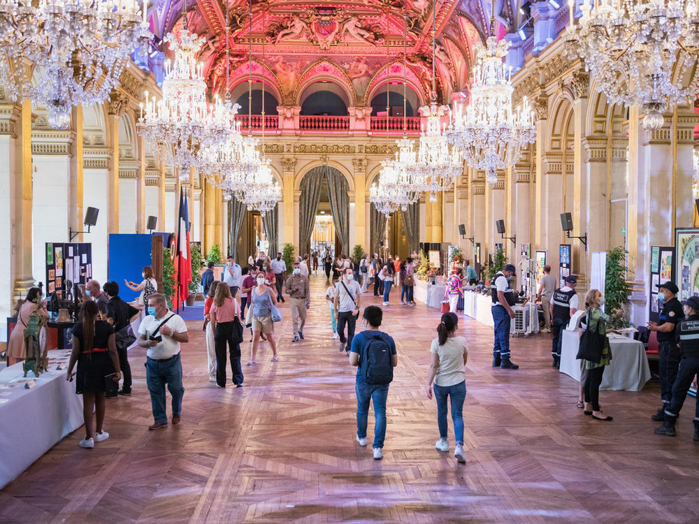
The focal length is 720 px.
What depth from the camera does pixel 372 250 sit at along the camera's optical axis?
28.8 m

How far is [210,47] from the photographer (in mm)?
24806

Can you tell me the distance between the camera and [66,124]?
6014 mm

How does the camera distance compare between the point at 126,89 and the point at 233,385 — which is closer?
the point at 233,385

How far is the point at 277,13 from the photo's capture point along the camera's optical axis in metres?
24.7

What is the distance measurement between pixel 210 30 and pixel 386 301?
36.2 feet

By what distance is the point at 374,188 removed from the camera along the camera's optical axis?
26.5 metres

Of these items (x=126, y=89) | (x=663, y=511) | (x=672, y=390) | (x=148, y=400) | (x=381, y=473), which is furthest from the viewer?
(x=126, y=89)

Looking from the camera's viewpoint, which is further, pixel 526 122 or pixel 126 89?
pixel 126 89

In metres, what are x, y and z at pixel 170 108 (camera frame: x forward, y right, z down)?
(12.08, -2.98, -2.56)

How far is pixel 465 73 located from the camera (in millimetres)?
23816

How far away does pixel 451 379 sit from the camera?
552 centimetres

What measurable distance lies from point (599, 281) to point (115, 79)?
7.20 metres

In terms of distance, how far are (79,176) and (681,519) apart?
1183 cm

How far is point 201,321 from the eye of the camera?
16.3 m

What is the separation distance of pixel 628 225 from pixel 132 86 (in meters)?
11.3

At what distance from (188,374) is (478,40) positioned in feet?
49.2

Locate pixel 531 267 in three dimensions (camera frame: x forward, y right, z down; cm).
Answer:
(1580, 402, 13)

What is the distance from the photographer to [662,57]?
20.3 feet

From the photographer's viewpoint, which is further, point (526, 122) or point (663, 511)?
point (526, 122)

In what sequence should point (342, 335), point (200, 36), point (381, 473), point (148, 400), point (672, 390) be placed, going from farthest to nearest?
1. point (200, 36)
2. point (342, 335)
3. point (148, 400)
4. point (672, 390)
5. point (381, 473)

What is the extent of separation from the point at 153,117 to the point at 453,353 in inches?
315

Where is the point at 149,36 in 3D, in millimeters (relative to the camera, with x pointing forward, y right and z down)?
(6751, -1862, -2105)
